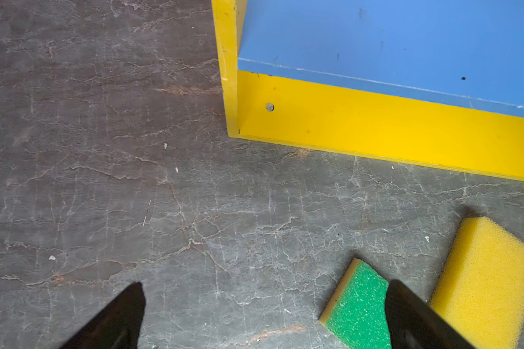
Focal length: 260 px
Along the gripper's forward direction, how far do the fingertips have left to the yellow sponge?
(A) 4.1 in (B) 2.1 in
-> A
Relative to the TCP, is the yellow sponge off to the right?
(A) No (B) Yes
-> B
